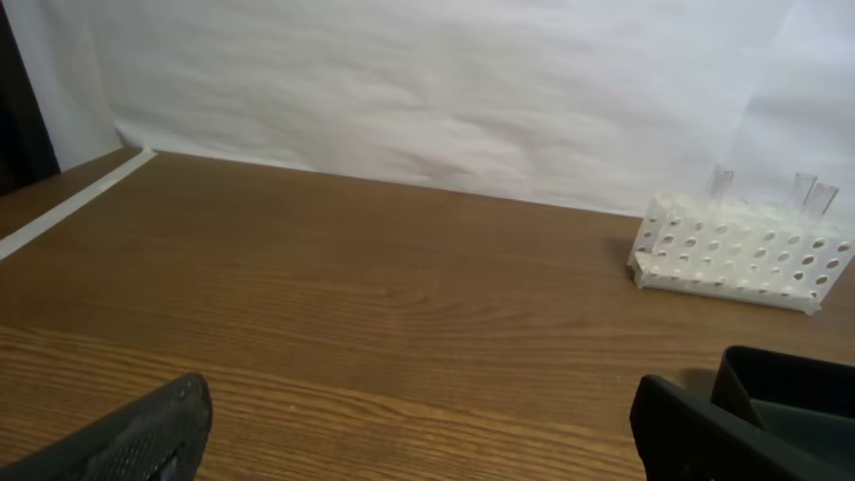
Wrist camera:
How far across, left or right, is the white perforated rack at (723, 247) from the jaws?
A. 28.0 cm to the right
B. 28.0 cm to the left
A.
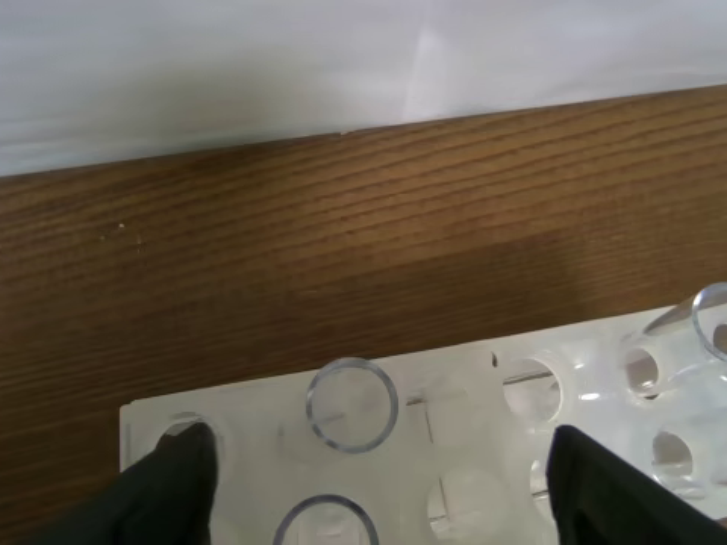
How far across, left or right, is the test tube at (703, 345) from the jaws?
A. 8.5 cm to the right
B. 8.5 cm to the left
A.
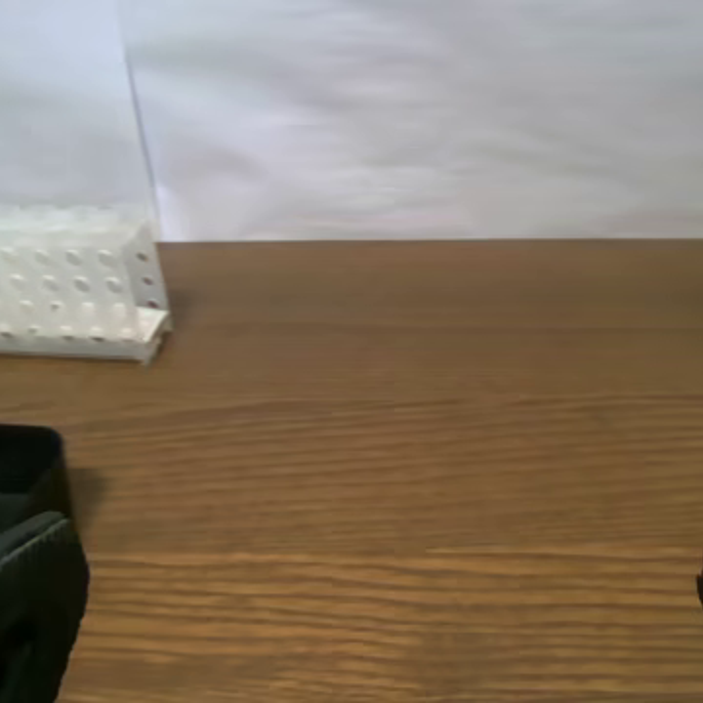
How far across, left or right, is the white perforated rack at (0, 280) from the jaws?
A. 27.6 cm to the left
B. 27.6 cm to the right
A.
